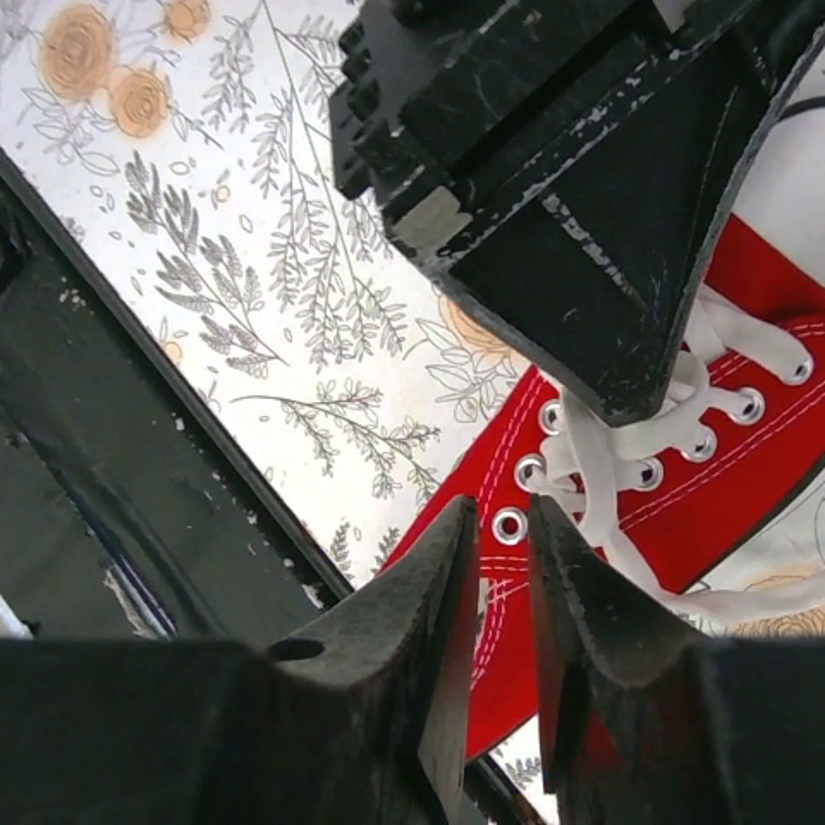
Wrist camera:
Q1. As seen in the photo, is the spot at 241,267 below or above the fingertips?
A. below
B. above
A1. B. above

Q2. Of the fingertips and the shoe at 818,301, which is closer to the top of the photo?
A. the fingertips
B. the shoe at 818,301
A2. B. the shoe at 818,301

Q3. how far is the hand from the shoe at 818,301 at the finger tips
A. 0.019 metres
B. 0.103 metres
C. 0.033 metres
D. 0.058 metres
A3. B. 0.103 metres

